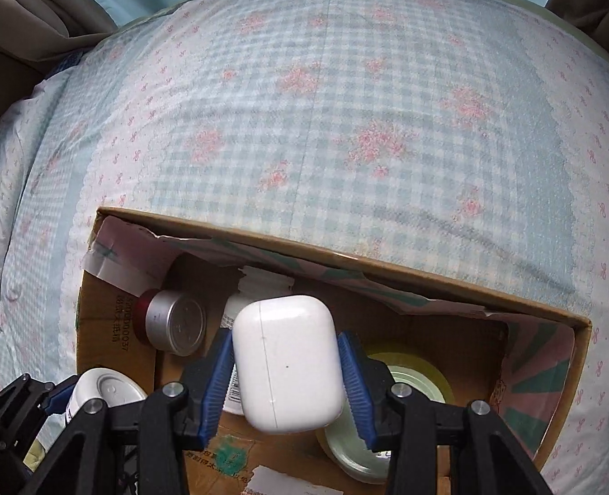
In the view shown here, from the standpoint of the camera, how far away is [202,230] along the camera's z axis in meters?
0.134

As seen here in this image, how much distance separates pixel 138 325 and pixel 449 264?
0.248 m

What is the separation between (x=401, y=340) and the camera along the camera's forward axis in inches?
7.25

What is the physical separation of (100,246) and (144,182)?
14.2 cm

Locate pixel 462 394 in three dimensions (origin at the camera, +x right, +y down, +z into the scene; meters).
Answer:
(0.124, 0.108, 0.165)

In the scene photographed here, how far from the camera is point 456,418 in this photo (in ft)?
0.210

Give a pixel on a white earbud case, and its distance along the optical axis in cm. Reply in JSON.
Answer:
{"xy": [288, 355], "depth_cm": 10.0}

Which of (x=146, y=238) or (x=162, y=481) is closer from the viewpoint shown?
(x=162, y=481)

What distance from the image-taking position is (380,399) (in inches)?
2.82

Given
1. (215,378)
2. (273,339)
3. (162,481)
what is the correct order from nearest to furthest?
1. (162,481)
2. (215,378)
3. (273,339)

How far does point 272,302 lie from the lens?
0.113 m

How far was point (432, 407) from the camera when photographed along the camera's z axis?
64mm

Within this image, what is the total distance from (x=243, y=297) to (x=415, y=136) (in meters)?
0.188

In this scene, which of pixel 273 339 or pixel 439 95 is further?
pixel 439 95

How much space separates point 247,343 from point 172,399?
0.137 ft

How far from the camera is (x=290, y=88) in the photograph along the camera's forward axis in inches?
9.73

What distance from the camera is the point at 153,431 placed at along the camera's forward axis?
0.051 metres

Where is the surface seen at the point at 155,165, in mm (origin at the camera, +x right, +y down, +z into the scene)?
(-168, -96, 274)
